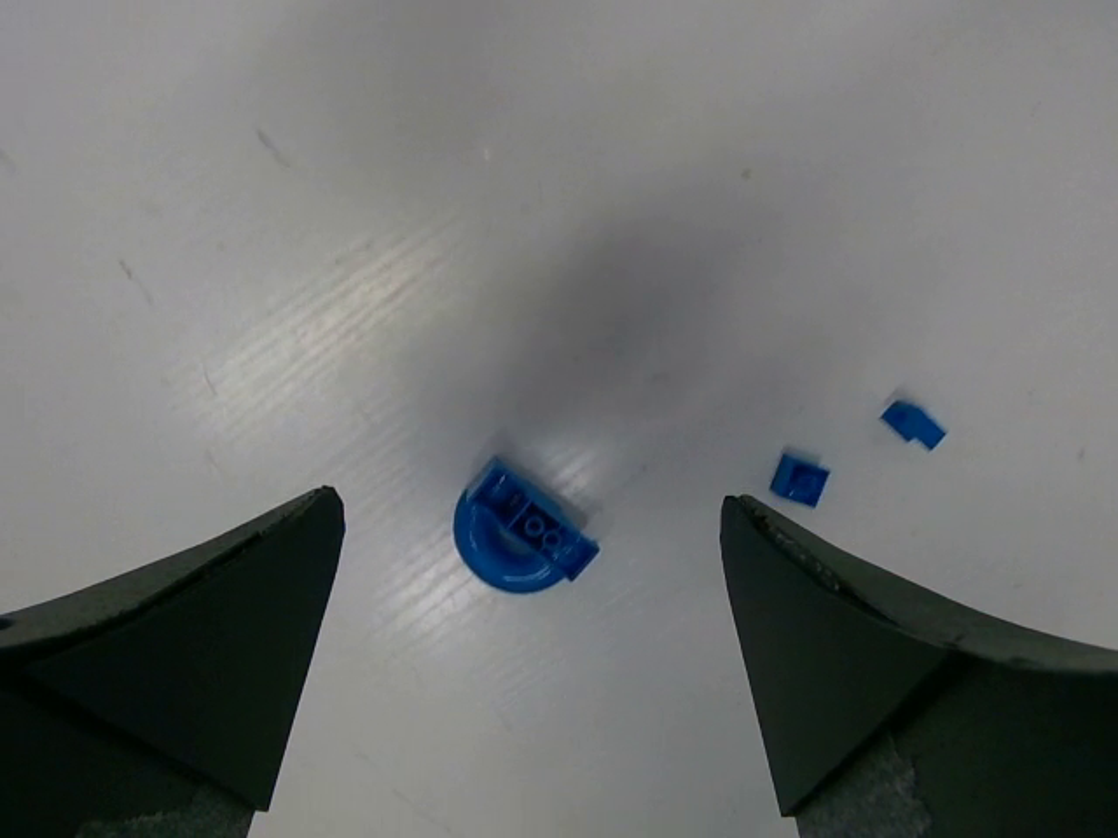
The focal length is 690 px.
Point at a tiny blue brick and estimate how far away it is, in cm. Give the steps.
Position in the image: (797, 480)
Edges: (775, 472), (821, 489)
Span in pixels = sqrt((821 - 775)**2 + (489 - 472)**2) = 49 px
Physical span ~ 1.9 cm
Distance = focal length * physical span / span in pixels = 690 * 1.9 / 49 = 26.8 cm
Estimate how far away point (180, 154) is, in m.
0.223
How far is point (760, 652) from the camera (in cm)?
12.3
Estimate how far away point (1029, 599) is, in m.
0.283
